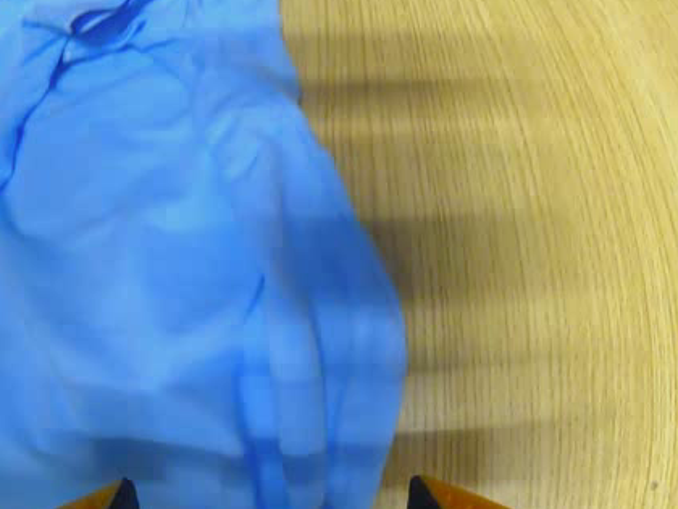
Less than 15 inches between the lens and the spot at pixel x=656, y=367? Answer yes or no. Answer: yes
Does the spot at pixel x=407, y=294 or the spot at pixel x=654, y=28 sit farther from the camera? Answer: the spot at pixel x=654, y=28
What's the camera's distance to the spot at pixel x=585, y=438? Answer: around 6.6 inches
How far is the spot at pixel x=50, y=162 from the spot at pixel x=105, y=231? Answer: around 2.2 inches
What's the z-distance of the spot at pixel x=50, y=162 from the camera? Answer: around 8.1 inches
Report the depth value at the spot at pixel x=139, y=109. Answer: around 8.4 inches
Depth of the spot at pixel x=105, y=231 from the viewer? Answer: around 7.5 inches
